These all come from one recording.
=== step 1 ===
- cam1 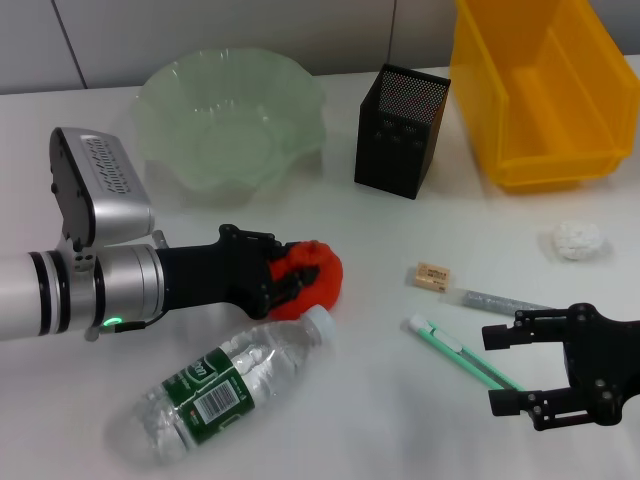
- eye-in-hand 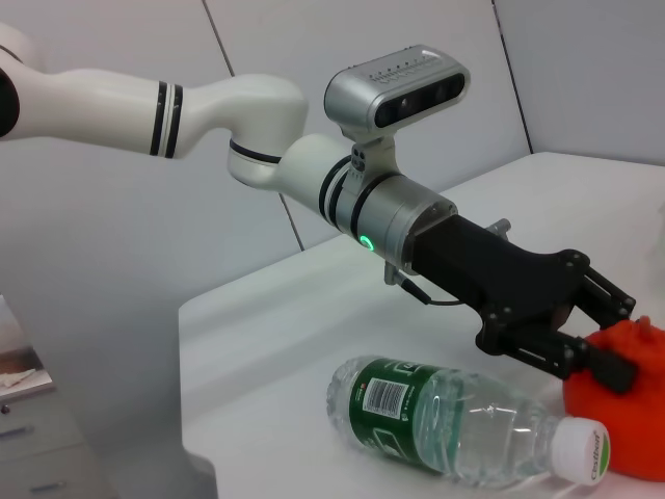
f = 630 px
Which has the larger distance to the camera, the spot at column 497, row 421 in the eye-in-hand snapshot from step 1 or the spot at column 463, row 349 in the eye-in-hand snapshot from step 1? Probably the spot at column 463, row 349 in the eye-in-hand snapshot from step 1.
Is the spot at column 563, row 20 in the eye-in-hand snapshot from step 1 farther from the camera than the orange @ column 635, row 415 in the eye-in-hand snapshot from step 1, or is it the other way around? That's the spot at column 563, row 20 in the eye-in-hand snapshot from step 1.
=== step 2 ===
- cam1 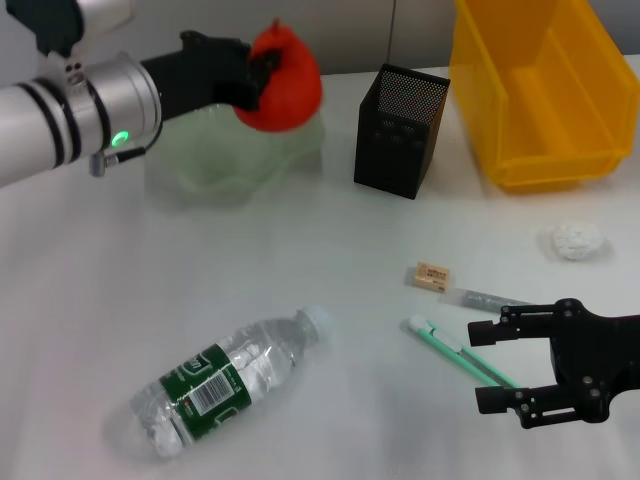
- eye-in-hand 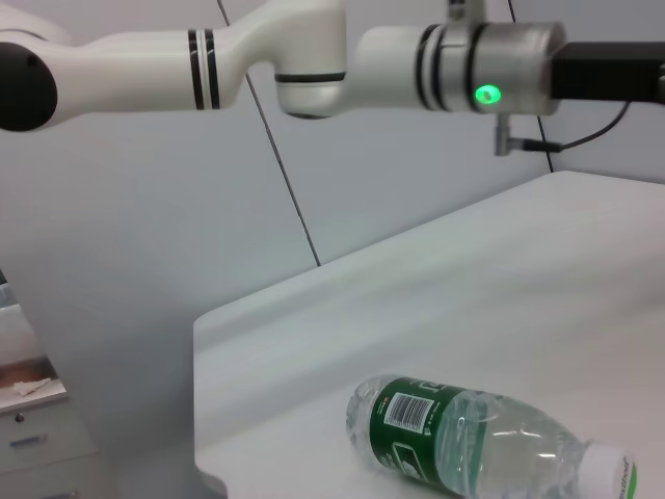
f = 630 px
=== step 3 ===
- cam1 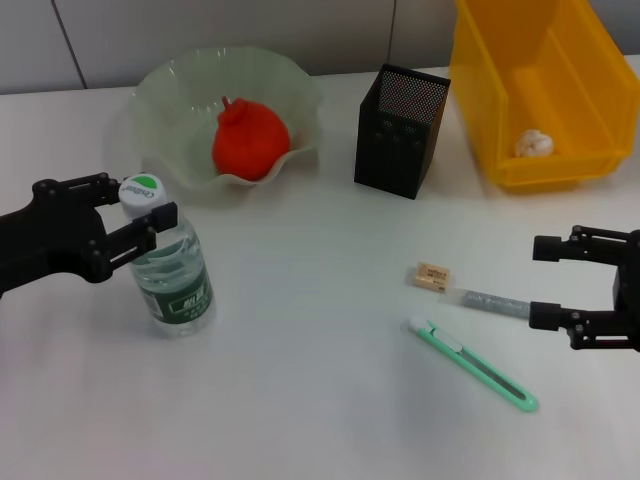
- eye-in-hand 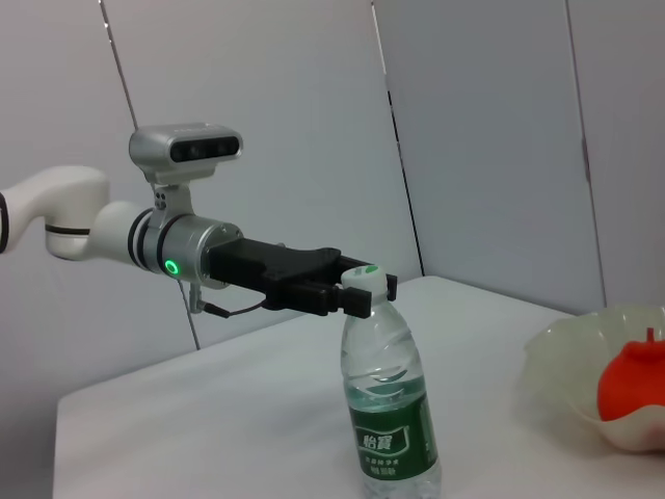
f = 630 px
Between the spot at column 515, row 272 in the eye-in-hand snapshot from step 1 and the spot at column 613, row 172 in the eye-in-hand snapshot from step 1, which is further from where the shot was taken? The spot at column 613, row 172 in the eye-in-hand snapshot from step 1, I'd say.
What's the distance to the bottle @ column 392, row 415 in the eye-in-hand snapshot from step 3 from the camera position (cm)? Roughly 45.4 cm from the viewpoint.
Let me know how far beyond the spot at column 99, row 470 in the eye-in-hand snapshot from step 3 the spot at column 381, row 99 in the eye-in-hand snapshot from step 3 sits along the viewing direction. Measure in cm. That's about 38.6 cm.
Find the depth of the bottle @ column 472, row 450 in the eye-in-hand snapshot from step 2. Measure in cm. The depth is 35.0 cm.
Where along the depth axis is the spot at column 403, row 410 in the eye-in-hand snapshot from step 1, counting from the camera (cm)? Close to 37.5 cm.
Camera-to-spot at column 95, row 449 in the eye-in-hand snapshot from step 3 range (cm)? Close to 68.3 cm.
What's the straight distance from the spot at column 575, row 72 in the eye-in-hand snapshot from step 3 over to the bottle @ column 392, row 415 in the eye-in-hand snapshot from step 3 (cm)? I'd say 43.0 cm.
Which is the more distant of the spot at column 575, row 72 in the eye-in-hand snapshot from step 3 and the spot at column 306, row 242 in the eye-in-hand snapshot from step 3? the spot at column 306, row 242 in the eye-in-hand snapshot from step 3
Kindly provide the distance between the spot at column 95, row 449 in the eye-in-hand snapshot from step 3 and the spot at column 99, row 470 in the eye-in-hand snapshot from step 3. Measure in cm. approx 5.2 cm
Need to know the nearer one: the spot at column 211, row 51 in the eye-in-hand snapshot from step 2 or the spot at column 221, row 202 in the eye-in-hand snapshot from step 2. The spot at column 211, row 51 in the eye-in-hand snapshot from step 2 is closest.
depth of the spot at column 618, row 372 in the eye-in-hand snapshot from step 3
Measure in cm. Looks like 49.0 cm.
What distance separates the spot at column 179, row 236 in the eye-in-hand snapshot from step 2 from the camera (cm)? I'd say 87.1 cm.
